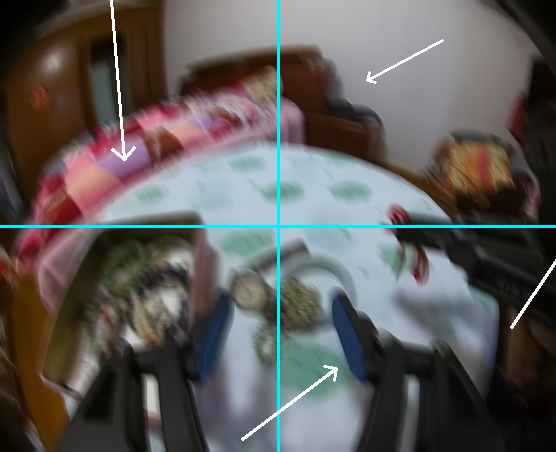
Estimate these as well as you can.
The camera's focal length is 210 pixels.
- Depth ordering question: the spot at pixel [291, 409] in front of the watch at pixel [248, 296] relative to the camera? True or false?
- true
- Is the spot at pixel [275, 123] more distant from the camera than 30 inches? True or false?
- true
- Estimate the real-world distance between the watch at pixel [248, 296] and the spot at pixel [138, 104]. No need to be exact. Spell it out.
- one hundred thirty-six inches
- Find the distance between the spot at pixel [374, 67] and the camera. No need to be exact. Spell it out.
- forty-six inches
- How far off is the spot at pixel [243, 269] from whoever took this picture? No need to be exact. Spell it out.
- eight inches
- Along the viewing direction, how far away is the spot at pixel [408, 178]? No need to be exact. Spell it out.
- sixty-two inches
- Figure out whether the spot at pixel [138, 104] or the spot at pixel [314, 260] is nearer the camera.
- the spot at pixel [314, 260]
